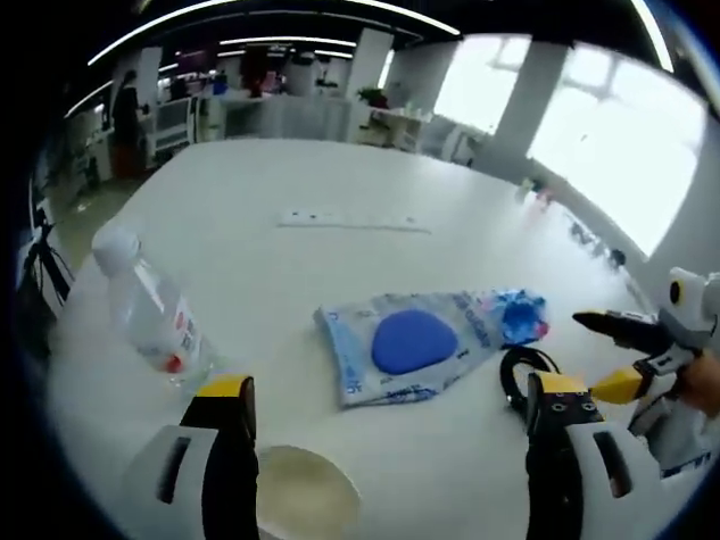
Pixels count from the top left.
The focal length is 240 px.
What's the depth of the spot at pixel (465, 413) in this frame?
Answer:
The camera is 8.4 in from the spot at pixel (465, 413).
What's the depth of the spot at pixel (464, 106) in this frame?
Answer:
The camera is 107.9 in from the spot at pixel (464, 106).
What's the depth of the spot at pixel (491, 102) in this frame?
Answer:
The camera is 89.6 in from the spot at pixel (491, 102).
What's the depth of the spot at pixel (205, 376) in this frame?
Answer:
The camera is 7.5 in from the spot at pixel (205, 376).
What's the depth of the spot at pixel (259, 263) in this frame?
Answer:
The camera is 12.7 in from the spot at pixel (259, 263).
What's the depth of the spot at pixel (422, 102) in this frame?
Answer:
The camera is 143.0 in from the spot at pixel (422, 102).
